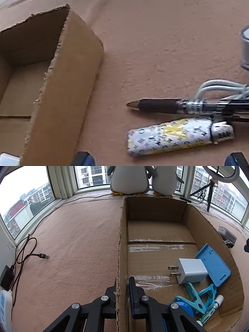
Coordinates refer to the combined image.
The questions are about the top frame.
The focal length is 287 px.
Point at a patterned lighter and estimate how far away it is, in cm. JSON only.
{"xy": [180, 135], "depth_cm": 20.4}
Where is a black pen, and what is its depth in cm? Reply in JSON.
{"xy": [222, 106], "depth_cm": 19.3}
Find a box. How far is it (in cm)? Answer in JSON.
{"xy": [65, 78], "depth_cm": 23.4}
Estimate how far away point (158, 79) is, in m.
0.254
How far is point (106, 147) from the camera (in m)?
0.238
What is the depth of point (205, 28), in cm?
26.3
